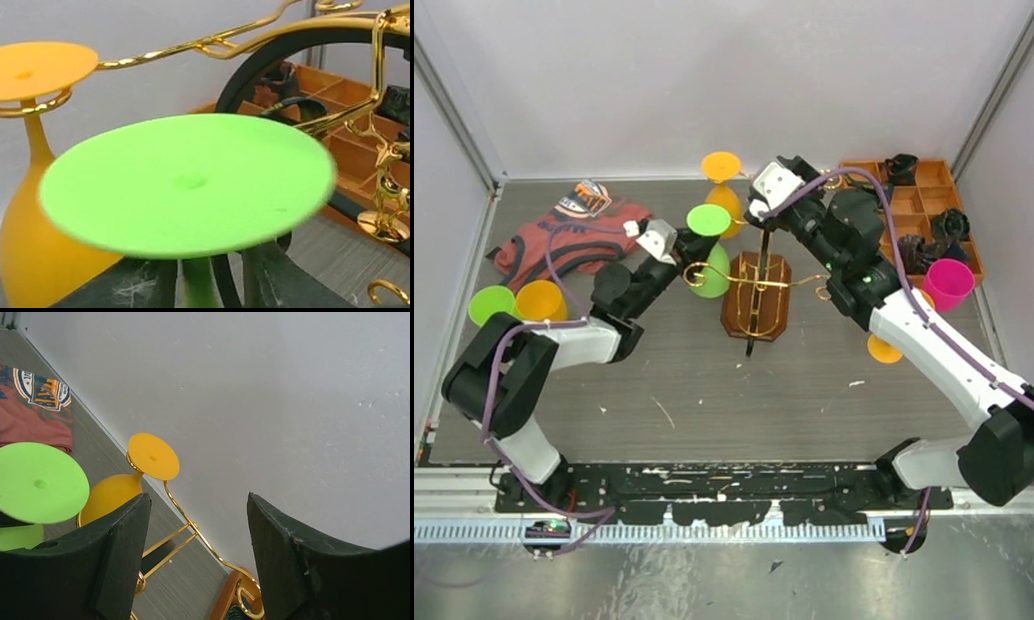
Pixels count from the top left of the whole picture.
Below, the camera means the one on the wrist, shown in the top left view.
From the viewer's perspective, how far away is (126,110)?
61.2 cm

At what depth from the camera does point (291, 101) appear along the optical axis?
1.930 feet

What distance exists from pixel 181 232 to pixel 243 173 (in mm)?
27

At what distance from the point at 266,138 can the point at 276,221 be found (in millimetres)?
40

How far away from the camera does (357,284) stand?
17.77 inches

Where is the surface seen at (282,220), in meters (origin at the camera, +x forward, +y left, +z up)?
(0.108, -0.017, -0.015)

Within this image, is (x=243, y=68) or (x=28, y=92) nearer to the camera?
(x=28, y=92)

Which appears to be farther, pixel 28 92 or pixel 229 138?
pixel 28 92

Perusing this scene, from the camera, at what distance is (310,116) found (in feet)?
1.965

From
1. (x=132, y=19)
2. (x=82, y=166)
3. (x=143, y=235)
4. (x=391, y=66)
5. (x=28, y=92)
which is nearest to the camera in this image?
(x=143, y=235)

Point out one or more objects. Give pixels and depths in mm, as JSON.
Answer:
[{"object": "stem", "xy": [208, 306], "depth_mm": 135}]

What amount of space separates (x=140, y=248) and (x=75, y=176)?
3.6 centimetres

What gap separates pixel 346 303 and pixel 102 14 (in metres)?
0.508

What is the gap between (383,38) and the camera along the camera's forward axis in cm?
17.6

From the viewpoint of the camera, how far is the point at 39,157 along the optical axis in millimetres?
260

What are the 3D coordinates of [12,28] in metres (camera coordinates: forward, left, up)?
(0.478, 0.184, 0.120)

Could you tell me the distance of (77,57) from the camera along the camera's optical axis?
0.248 m

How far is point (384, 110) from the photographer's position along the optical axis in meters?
0.642
